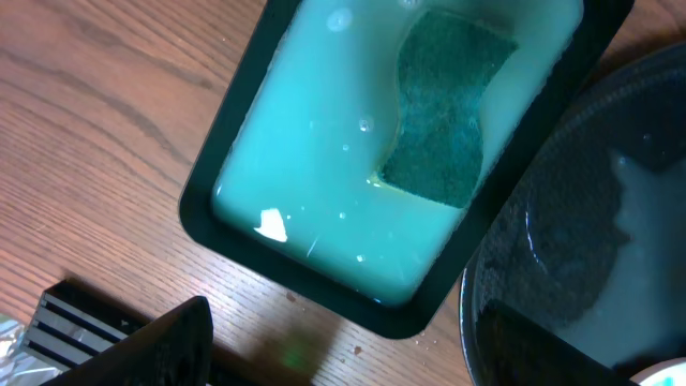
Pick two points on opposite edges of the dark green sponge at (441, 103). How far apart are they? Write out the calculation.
Real size ≈ 10.4 cm
Edges: (416, 194), (465, 20)
Apparent size = √((465 - 416)² + (194 - 20)²) = 181 px
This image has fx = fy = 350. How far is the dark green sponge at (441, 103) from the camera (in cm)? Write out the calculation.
Distance from the camera = focal length × real size / apparent size = 350 × 10.4 / 181 = 20.1 cm
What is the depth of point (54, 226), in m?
0.27
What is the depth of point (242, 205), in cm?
26.0
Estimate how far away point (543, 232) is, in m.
0.26
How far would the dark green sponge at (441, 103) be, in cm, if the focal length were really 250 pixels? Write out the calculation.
Distance from the camera = focal length × real size / apparent size = 250 × 10.4 / 181 = 14.4 cm
